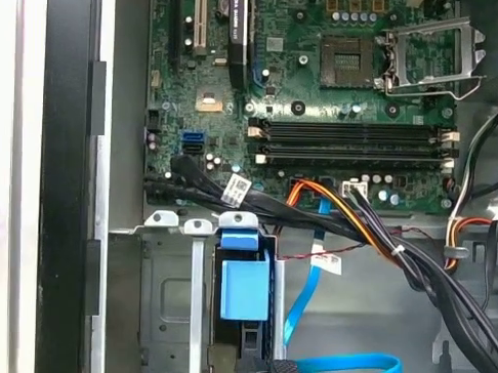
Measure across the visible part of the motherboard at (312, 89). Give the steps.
Real size ≈ 22.8 cm
Edge pixels: (149, 86), (446, 92)
Size in the image = √((446 − 149)² + (92 − 86)²) = 297 px
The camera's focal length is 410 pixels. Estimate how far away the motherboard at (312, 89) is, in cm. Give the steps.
Depth = focal length × real size / size in the image = 410 × 22.8 / 297 = 31.5 cm
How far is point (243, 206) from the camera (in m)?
0.258
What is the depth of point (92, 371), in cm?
17.1
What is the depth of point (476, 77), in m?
0.293
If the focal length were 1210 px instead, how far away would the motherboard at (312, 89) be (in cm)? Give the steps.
Depth = focal length × real size / size in the image = 1210 × 22.8 / 297 = 92.9 cm
